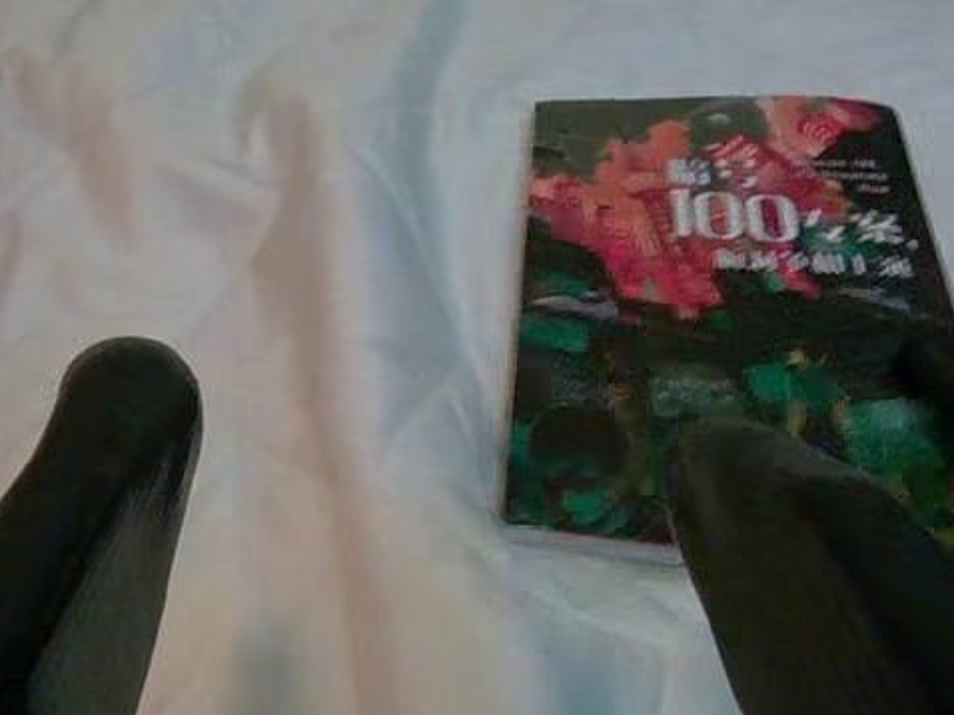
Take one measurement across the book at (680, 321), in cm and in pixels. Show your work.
Physical span ~ 12.7 cm
Edges: (519, 316), (910, 329)
Span in the image = sqrt((910 - 519)**2 + (329 - 316)**2) = 391 px
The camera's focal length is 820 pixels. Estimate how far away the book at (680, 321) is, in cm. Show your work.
Depth = focal length * physical span / span in the image = 820 * 12.7 / 391 = 26.6 cm
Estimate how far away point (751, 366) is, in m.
0.261
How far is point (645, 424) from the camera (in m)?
0.253
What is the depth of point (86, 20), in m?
0.409
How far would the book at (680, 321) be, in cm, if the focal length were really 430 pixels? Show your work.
Depth = focal length * physical span / span in the image = 430 * 12.7 / 391 = 14.0 cm
